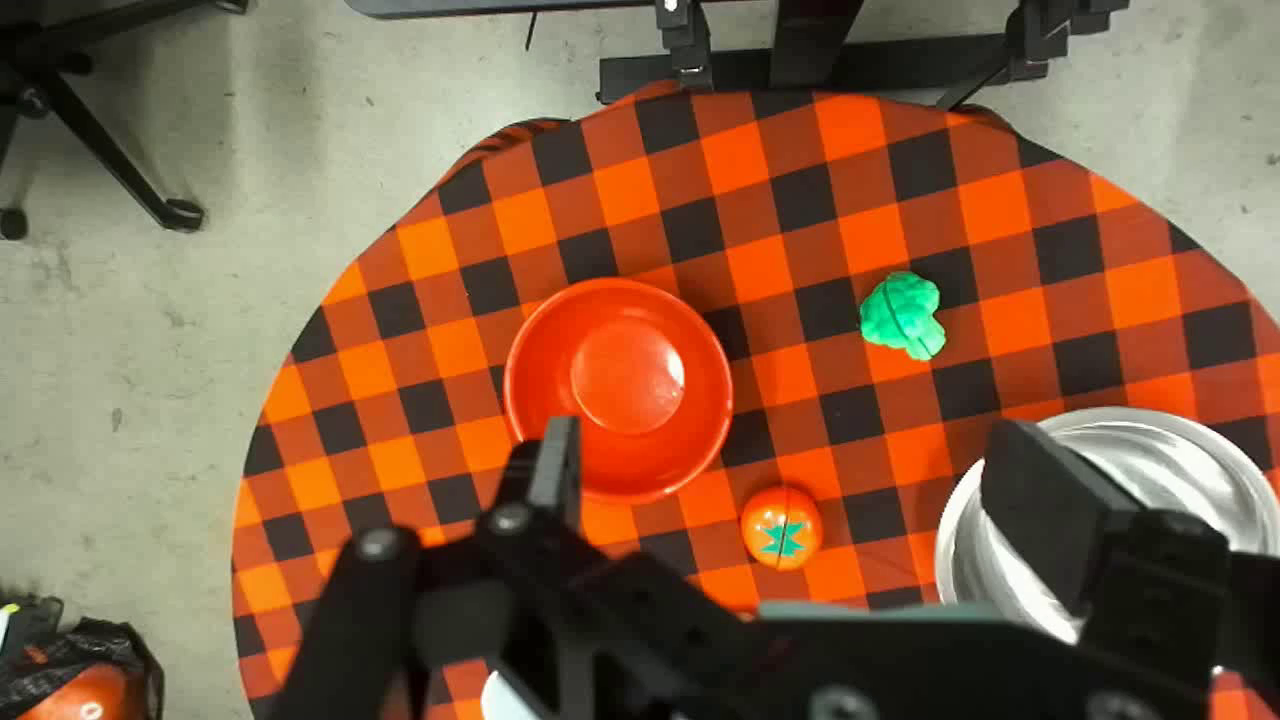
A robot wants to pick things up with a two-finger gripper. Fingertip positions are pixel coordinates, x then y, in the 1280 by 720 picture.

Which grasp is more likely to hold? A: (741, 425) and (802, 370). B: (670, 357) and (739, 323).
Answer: B

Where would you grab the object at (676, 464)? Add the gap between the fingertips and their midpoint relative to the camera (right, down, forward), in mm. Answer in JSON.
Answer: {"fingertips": [[674, 367], [737, 319]], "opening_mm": 58, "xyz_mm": [47, -14, 530]}

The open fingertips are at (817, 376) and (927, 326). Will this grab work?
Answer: No

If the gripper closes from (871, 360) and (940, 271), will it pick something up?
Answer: Yes

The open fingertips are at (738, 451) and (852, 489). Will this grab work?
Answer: No

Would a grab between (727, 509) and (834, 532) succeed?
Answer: Yes

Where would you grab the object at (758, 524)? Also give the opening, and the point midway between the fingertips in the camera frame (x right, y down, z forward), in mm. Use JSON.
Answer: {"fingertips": [[730, 515], [833, 521]], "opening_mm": 77, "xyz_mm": [107, 118, 557]}

